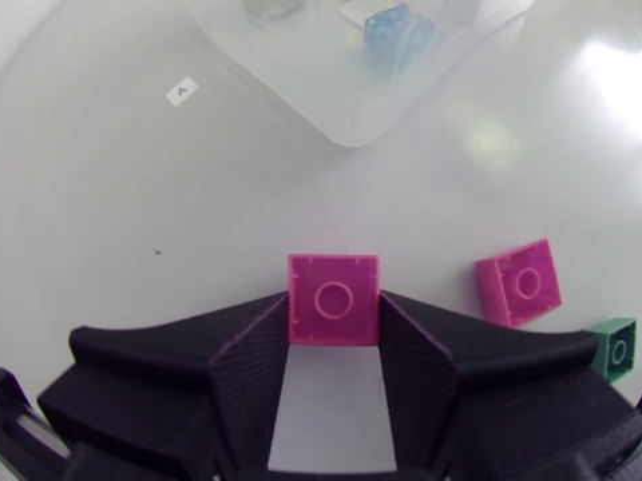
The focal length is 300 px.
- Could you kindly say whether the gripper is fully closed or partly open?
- The gripper is partly open, with its fingers on either side of a block.
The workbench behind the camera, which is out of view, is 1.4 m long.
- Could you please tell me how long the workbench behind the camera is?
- The workbench is 1.4 m long.
- How far do you reckon point (550,78) is from the red brick at pixel (333,297), in m?
- Roughly 0.200 metres in a straight line.
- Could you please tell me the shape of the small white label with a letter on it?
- The small white label is rectangular.
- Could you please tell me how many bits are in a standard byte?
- Eight bits
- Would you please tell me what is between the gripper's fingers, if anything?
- A pink block with a round tube in its middle is between the gripper's fingers.
- Which is at less depth: point (314,122) or the red brick at pixel (333,297)?
- The red brick at pixel (333,297), it seems.
